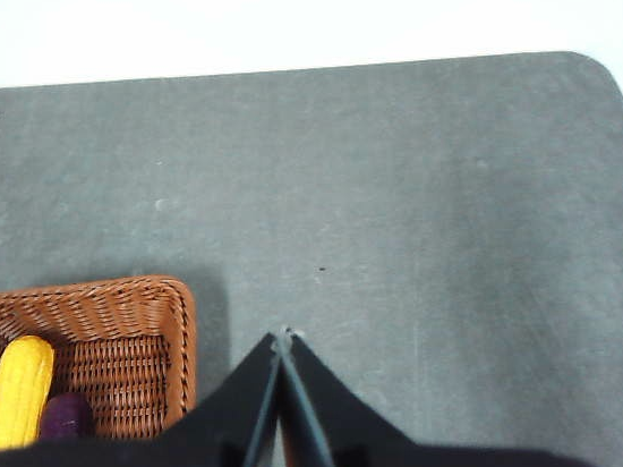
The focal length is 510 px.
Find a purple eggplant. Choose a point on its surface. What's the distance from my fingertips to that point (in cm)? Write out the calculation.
Where the fingertips would meet: pixel (286, 344), depth ≈ 13.4 cm
Purple eggplant: pixel (67, 417), depth ≈ 38.9 cm
Forward = object depth − fingertip depth = 38.9 − 13.4 = 25.5 cm
Right of the fingertips ≈ -16.6 cm
Down from the fingertips ≈ 10.5 cm
Straight-line distance = √(forward² + right² + down²) = √(25.5² + (-16.6)² + 10.5²) = 32.2 cm
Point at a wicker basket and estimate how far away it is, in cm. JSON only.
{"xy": [122, 334], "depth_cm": 46.8}
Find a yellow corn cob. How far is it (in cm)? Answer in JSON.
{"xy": [24, 371], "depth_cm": 40.8}
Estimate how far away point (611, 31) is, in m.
0.61
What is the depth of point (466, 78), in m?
0.64
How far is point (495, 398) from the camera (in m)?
0.45
